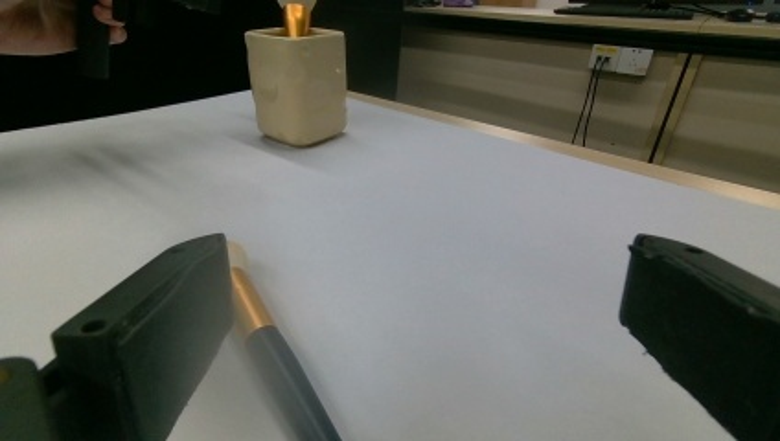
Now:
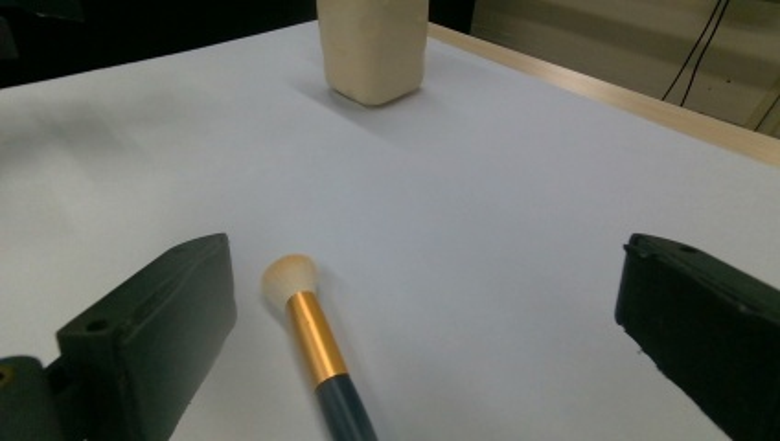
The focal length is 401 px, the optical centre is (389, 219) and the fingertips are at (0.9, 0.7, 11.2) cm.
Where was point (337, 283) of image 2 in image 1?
[273, 275]
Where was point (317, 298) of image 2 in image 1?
[248, 275]
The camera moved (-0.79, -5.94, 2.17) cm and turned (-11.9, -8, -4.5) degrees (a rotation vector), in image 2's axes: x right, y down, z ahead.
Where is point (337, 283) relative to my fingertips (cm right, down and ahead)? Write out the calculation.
Match in image 1: (273, 275)
Lens distortion: small
With the camera's turn undone = (273, 275) rotated by (11.9, 8, 4.5) degrees = (332, 184)
Shift in y = 184 - 283 = -99 px
Pixels from centre = 184 - 219 = -35 px
Depth = (focal length · move down - pixels from centre · move ahead) / shift = (401 · (-5.94) - (-35) · 2.17) / (-99) = (-2381.94 - (-75.95)) / (-99) = -2305.99 / (-99) = 23.3 cm
Right of the camera = (x - centre x) · depth / focal length = (337 - 389) · 23.3 / 401 = -3.0 cm
Down from the camera = (y - centre y) · depth / focal length = (283 - 219) · 23.3 / 401 = 3.7 cm
Offset = (right, down, depth) - fingertips = (-3.0, 3.7, 23.3) - (0.9, 0.7, 11.2) = (-3.9, 3.0, 12.1) cm
Would closing now pinch that exact spot? no
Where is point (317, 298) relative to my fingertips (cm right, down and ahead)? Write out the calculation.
Match in image 1: (248, 275)
Lens distortion: small
With the camera's turn undone = (248, 275) rotated by (11.9, 8, 4.5) degrees = (308, 182)
Shift in y = 182 - 298 = -116 px
Pixels from centre = 182 - 219 = -37 px
Depth = (focal length · move down - pixels from centre · move ahead) / shift = (401 · (-5.94) - (-37) · 2.17) / (-116) = (-2381.94 - (-80.29)) / (-116) = -2301.65 / (-116) = 19.8 cm
Right of the camera = (x - centre x) · depth / focal length = (317 - 389) · 19.8 / 401 = -3.6 cm
Down from the camera = (y - centre y) · depth / focal length = (298 - 219) · 19.8 / 401 = 3.9 cm
Offset = (right, down, depth) - fingertips = (-3.6, 3.9, 19.8) - (0.9, 0.7, 11.2) = (-4.5, 3.2, 8.6) cm
Would closing now pinch that exact spot? no
